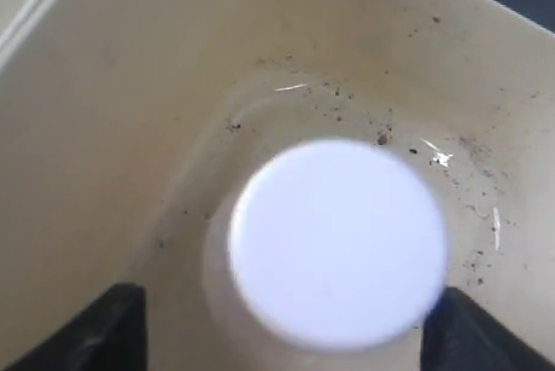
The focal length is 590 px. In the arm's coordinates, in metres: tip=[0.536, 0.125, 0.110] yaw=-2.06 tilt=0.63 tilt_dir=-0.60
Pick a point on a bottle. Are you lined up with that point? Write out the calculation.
Bottle: at (336, 243)
Going straight down, the gripper lands at: (288, 326)
Error right in the picture ≈ 0.005 m
Error up in the picture ≈ 0.013 m
Picture right, in the arm's axes = (cos(yaw), sin(yaw)) = (cos(-2.06), sin(-2.06)) = (-0.470, -0.883)
Picture up, in the arm's axes = (-sin(yaw), cos(yaw)) = (0.883, -0.470)
Move = error right * picture right + error up * picture up = 0.005 * (-0.470, -0.883) + 0.013 * (0.883, -0.470) = (0.009, -0.011) m
Target = tip + move = (0.536, 0.125) + (0.009, -0.011) = (0.545, 0.114) m
Distance to move = sqrt(0.009^2 + (-0.011)^2) = 0.014 m
Lined up (within 0.02 m)? 0.014 < 0.02, so yes
